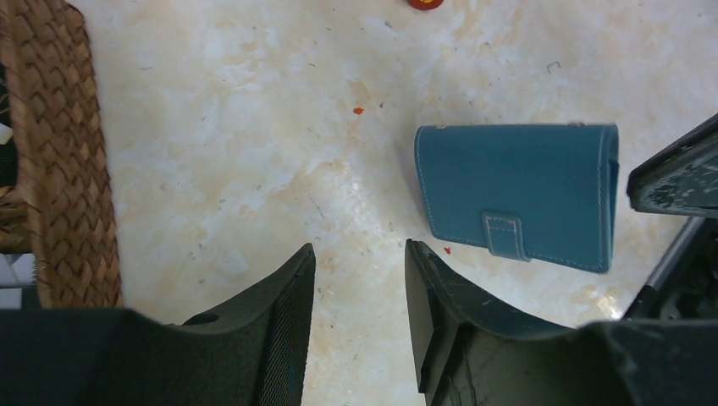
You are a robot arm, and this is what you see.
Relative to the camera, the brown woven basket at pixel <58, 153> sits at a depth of 5 inches.
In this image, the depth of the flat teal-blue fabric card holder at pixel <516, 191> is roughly 7 inches.
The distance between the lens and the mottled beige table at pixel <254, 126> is 9 inches.
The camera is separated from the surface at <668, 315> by 12 inches.
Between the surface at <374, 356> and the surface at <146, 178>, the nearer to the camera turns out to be the surface at <146, 178>.
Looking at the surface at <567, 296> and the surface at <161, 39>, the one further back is the surface at <567, 296>.
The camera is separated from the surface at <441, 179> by 8 inches.
